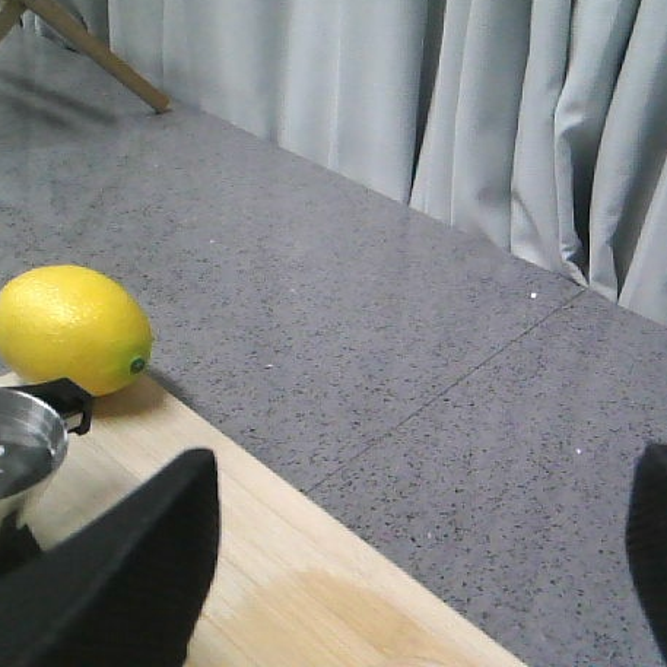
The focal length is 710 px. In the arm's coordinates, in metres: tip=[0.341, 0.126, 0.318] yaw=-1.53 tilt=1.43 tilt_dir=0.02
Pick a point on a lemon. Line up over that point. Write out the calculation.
Lemon: pixel (67, 329)
Going straight down, the gripper lands: below the picture
Error right in the picture ≈ -0.162 m
Error up in the picture ≈ 0.211 m
Picture right, in the arm's axes = (cos(yaw), sin(yaw)) = (cos(-1.53), sin(-1.53)) = (0.041, -0.999)
Picture up, in the arm's axes = (-sin(yaw), cos(yaw)) = (0.999, 0.041)
Move = error right × picture right + error up × picture up = -0.162 × (0.041, -0.999) + 0.211 × (0.999, 0.041) = (0.204, 0.170) m
Target = tip + move = (0.341, 0.126) + (0.204, 0.170) = (0.545, 0.296) m
Length of the move = √(0.204² + 0.170²) = 0.266 m
Already lined up (within 0.02 m)? 0.266 ≥ 0.02, so no
